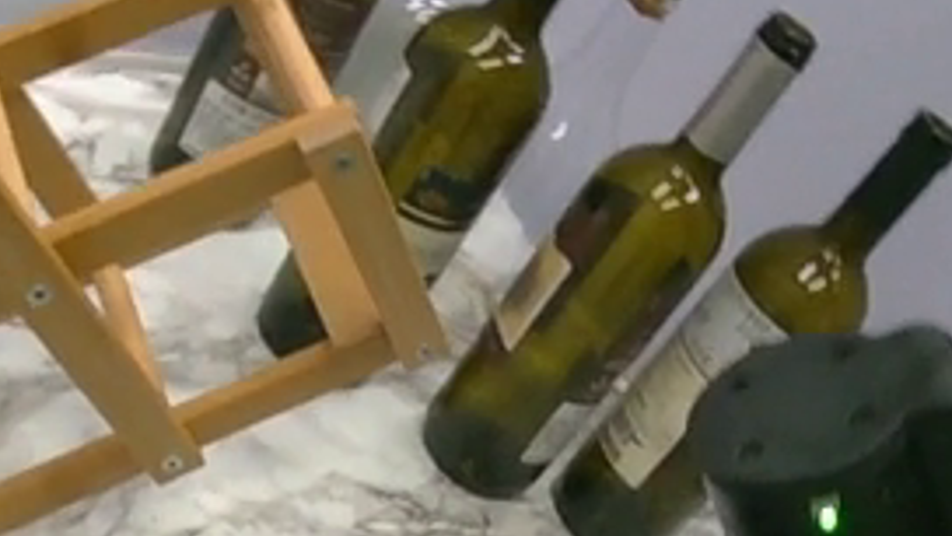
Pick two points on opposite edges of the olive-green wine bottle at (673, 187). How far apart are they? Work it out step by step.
Real size ≈ 29.4 cm
Edge pixels: (456, 478), (798, 22)
Size in pixels = √((798 − 456)² + (478 − 22)²) = 570 px
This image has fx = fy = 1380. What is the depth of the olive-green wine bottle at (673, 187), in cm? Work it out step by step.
Distance from the camera = focal length × real size / size in pixels = 1380 × 29.4 / 570 = 71.2 cm
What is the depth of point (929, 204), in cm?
85.5
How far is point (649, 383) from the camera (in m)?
0.73
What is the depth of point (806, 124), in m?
0.90
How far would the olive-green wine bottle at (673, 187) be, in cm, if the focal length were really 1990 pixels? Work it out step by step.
Distance from the camera = focal length × real size / size in pixels = 1990 × 29.4 / 570 = 102.6 cm
